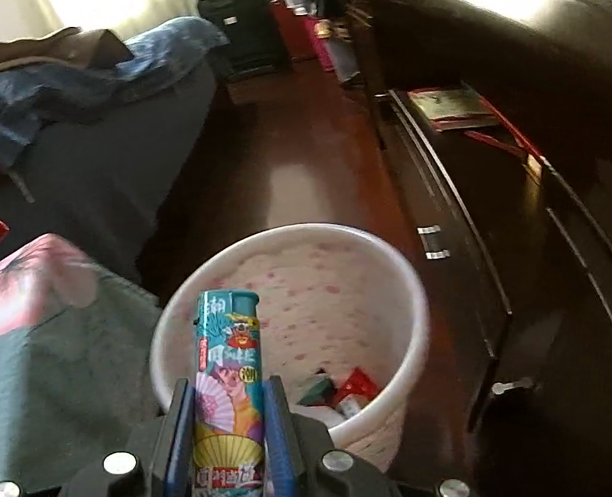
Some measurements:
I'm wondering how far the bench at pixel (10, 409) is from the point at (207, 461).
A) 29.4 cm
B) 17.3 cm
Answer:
B) 17.3 cm
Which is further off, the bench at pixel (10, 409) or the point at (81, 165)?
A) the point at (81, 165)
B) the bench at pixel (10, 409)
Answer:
A) the point at (81, 165)
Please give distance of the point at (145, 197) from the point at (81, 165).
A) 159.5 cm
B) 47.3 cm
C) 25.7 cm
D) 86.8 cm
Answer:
C) 25.7 cm
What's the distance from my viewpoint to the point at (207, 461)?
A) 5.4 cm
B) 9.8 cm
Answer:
B) 9.8 cm
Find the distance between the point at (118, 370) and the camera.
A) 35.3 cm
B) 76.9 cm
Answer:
A) 35.3 cm
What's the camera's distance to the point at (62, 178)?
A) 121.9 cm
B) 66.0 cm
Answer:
B) 66.0 cm
